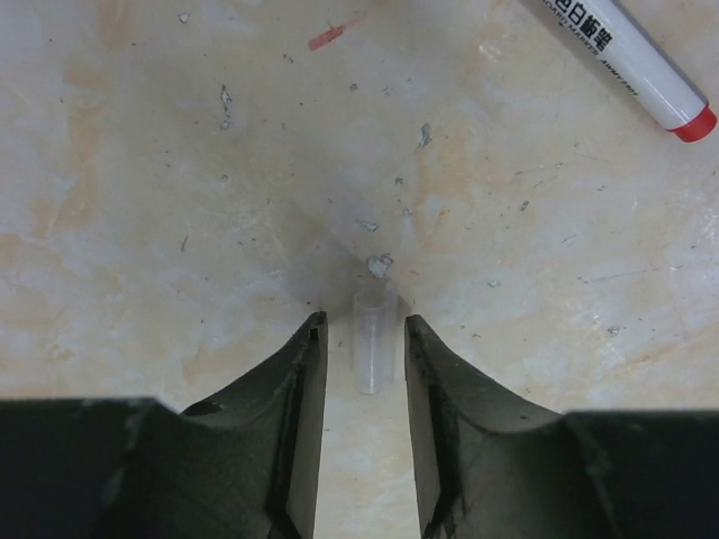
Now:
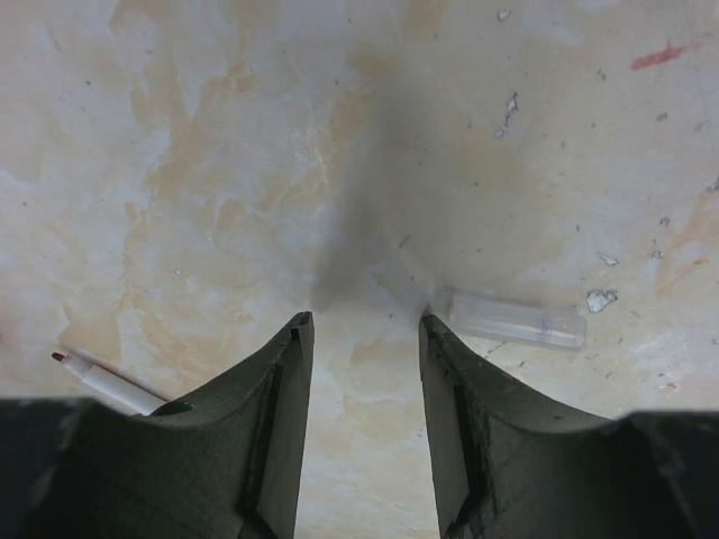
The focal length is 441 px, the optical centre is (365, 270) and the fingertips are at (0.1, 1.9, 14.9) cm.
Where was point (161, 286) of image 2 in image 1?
out of view
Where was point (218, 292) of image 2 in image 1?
[27, 333]
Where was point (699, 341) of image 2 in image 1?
[478, 288]
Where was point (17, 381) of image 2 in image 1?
out of view
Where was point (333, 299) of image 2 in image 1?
[142, 316]
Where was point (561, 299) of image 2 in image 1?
[345, 271]
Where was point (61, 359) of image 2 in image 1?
out of view
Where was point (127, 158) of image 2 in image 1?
out of view
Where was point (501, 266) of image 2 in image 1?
[280, 251]
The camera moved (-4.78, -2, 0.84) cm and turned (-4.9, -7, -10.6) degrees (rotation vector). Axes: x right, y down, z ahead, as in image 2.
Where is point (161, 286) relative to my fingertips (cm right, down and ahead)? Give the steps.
Same point in image 1: out of view, so can't triangulate
Depth ≈ 16.5 cm
Right of the camera = (x - centre x) × depth / focal length = (161 - 365) × 16.5 / 441 = -7.6 cm
Down from the camera = (y - centre y) × depth / focal length = (286 - 270) × 16.5 / 441 = 0.6 cm
Offset = (right, down, depth) - fingertips = (-7.6, 0.6, 16.5) - (0.1, 1.9, 14.9) = (-7.7, -1.3, 1.6) cm
Is that point where the fingertips would close? no
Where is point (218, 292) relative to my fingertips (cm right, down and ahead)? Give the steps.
Same point in image 1: (27, 333)
Lens distortion: small
Without the rotation = (27, 333) rotated by (4.9, 7, 10.6) degrees = (104, 238)
Disparity in x = 104 - 218 = -114 px
Pixels from centre = 104 - 365 = -261 px
Depth = (focal length × move right - pixels from centre × move ahead) / disparity = (441 × (-4.78) - (-261) × 0.84) / (-114) = (-2107.98 - (-219.24)) / (-114) = -1888.74 / (-114) = 16.6 cm
Right of the camera = (x - centre x) × depth / focal length = (218 - 365) × 16.6 / 441 = -5.5 cm
Down from the camera = (y - centre y) × depth / focal length = (292 - 270) × 16.6 / 441 = 0.8 cm
Offset = (right, down, depth) - fingertips = (-5.5, 0.8, 16.6) - (0.1, 1.9, 14.9) = (-5.6, -1.1, 1.7) cm
Is that point where the fingertips would close? no
